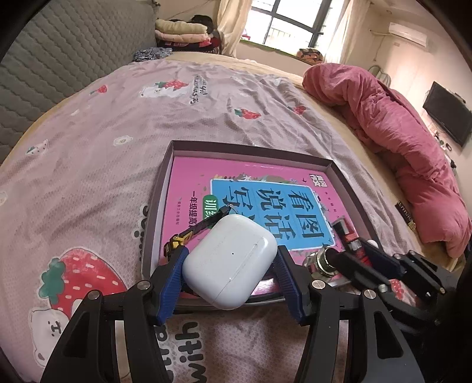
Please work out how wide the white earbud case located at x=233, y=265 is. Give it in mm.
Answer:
42 millimeters
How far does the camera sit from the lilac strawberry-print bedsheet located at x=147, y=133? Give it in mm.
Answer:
299 millimeters
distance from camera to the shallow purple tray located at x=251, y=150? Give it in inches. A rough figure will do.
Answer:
11 inches
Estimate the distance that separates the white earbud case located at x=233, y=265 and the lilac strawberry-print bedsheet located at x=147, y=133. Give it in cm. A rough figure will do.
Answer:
31 centimeters
